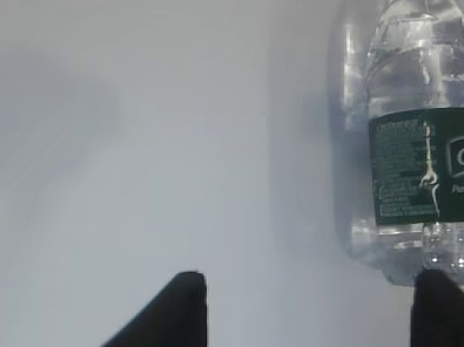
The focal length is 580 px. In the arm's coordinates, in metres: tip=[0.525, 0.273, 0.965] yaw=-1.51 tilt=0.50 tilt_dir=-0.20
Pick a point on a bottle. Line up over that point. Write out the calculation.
Bottle: pixel (431, 158)
Spot straight below the gripper: (255, 257)
Offset right in the image ≈ 0.077 m
Offset up in the image ≈ 0.049 m
Image right, in the arm's axes = (cos(yaw), sin(yaw)) = (cos(-1.51), sin(-1.51)) = (0.061, -0.998)
Image up, in the arm's axes = (-sin(yaw), cos(yaw)) = (0.998, 0.061)
Move = offset right × image right + offset up × image up = 0.077 × (0.061, -0.998) + 0.049 × (0.998, 0.061) = (0.054, -0.074) m
Target = tip + move = (0.525, 0.273) + (0.054, -0.074) = (0.579, 0.199) m
Distance to move = √(0.054² + (-0.074)²) = 0.092 m
Lined up to begin with (within 0.02 m)? 0.092 ≥ 0.02, so no
